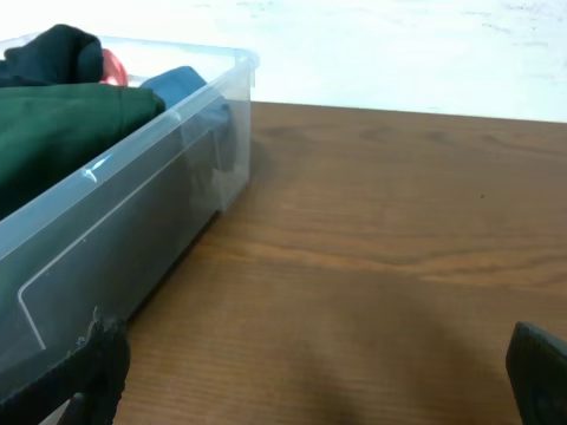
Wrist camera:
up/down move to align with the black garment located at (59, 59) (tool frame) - Up: 2.1 inches.
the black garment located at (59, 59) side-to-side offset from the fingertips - Left: 9.0 inches.
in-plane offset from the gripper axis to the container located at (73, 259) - Left: 5.3 inches, down: 1.6 inches.
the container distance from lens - 8.2 inches.
